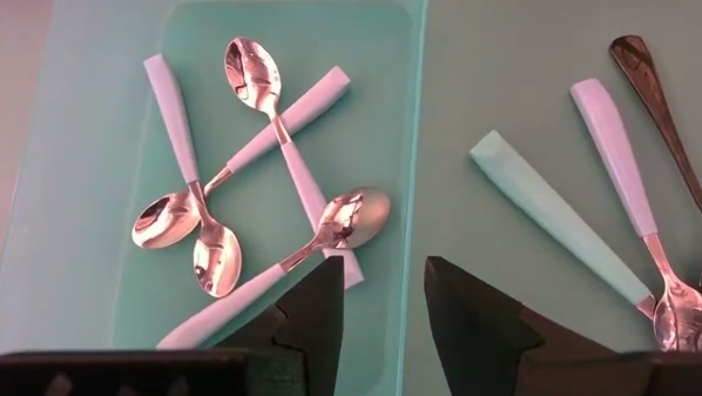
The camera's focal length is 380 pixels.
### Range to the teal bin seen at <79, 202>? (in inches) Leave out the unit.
9.6

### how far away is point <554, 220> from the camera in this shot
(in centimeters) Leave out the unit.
19.4

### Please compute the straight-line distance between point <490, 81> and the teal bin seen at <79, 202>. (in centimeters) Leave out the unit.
26.6

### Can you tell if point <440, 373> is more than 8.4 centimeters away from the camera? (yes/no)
yes

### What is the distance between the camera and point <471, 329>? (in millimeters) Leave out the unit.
74

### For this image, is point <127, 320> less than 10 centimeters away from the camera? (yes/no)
no

